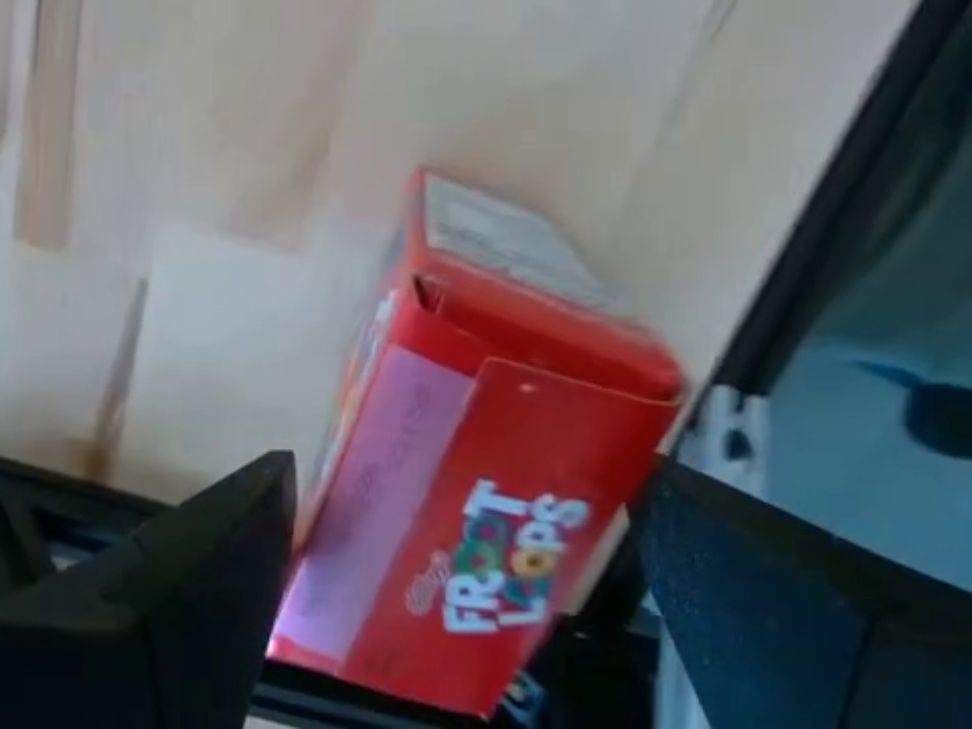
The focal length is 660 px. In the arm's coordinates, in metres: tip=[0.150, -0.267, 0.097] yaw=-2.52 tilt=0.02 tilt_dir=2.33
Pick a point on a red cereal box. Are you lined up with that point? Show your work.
Red cereal box: at (519, 476)
Where the gripper would land: (472, 484)
Offset right in the picture ≈ 0.006 m
Offset up in the picture ≈ 0.008 m
Picture right, in the arm's axes = (cos(yaw), sin(yaw)) = (cos(-2.52), sin(-2.52)) = (-0.813, -0.582)
Picture up, in the arm's axes = (-sin(yaw), cos(yaw)) = (0.582, -0.813)
Move = offset right * picture right + offset up * picture up = 0.006 * (-0.813, -0.582) + 0.008 * (0.582, -0.813) = (0.000, -0.010) m
Target = tip + move = (0.150, -0.267) + (0.000, -0.010) = (0.150, -0.277) m
Distance to move = sqrt(0.000^2 + (-0.010)^2) = 0.010 m
Lined up (within 0.02 m)? 0.010 < 0.02, so yes
